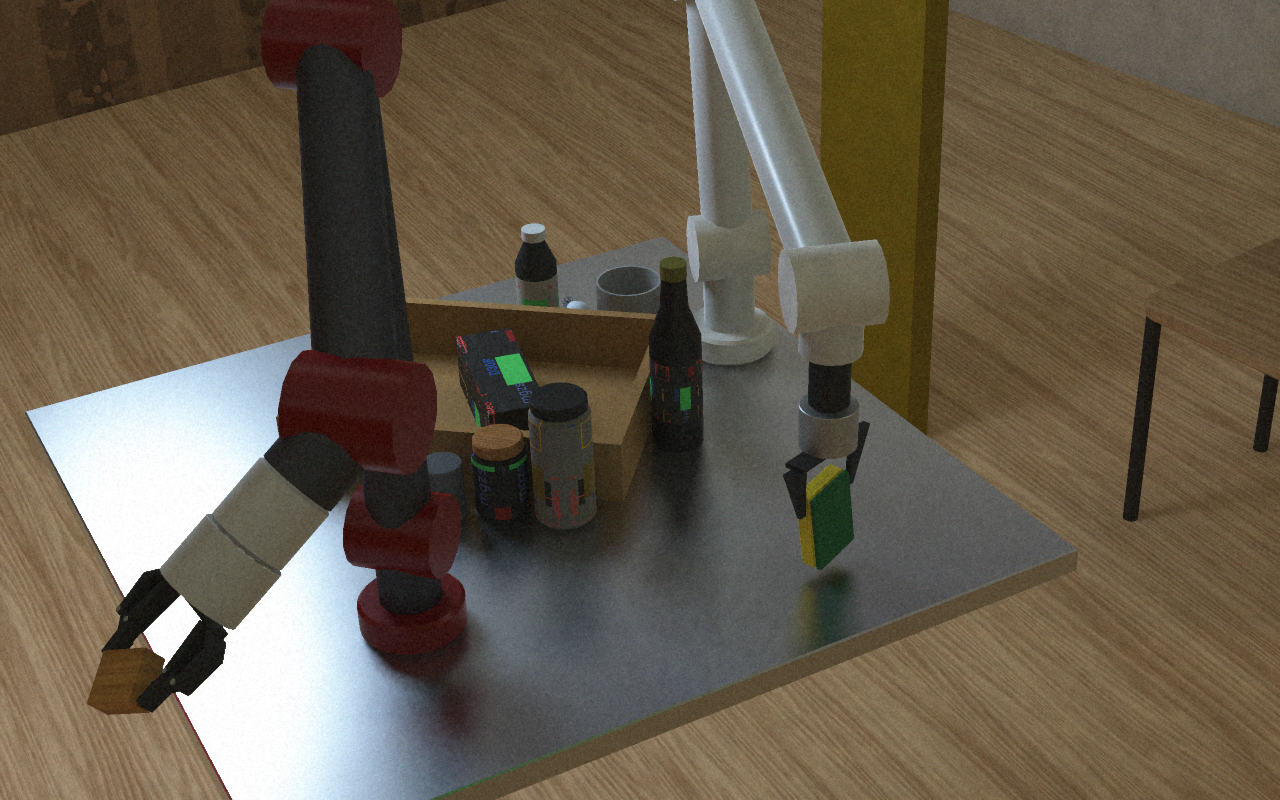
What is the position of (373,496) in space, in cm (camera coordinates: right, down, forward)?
(-25.6, 9.3, 182.0)

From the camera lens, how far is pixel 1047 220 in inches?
183.78

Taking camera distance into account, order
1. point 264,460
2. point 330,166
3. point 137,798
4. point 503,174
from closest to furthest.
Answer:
point 264,460, point 330,166, point 137,798, point 503,174

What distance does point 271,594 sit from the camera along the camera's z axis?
1985mm

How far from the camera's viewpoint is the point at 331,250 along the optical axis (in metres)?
1.447

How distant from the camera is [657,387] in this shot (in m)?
2.158

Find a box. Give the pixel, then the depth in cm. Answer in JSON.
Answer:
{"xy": [495, 378], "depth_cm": 221.4}

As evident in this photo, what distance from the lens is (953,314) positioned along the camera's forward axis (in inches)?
168.23

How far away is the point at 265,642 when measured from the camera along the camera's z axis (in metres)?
1.916

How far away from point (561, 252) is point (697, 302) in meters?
2.132

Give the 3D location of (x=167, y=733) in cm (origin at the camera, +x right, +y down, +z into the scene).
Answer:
(-78.1, 55.1, 313.4)

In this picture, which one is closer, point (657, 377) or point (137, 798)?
point (657, 377)

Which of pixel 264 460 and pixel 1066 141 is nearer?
pixel 264 460

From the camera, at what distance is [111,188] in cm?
502.9

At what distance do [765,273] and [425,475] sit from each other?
2.156ft

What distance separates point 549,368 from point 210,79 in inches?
143.35

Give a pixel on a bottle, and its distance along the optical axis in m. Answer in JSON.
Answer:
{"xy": [675, 365], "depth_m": 2.133}

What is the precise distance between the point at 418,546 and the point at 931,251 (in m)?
1.981

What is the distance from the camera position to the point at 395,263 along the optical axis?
169.7 centimetres
